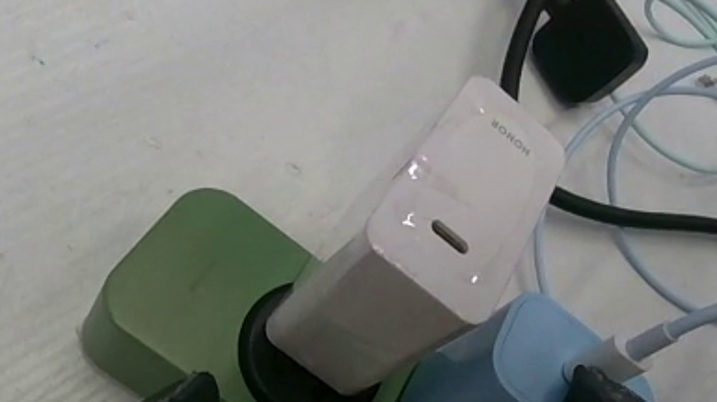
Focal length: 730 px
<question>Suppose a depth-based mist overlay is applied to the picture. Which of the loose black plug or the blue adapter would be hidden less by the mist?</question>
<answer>the blue adapter</answer>
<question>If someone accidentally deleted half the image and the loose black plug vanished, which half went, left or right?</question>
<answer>right</answer>
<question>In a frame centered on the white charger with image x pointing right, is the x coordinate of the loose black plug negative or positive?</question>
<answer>positive</answer>
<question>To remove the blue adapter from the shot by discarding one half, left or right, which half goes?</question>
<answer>right</answer>
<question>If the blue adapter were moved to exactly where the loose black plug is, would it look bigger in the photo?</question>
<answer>no</answer>
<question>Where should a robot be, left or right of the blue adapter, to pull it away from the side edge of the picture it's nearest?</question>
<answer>left</answer>
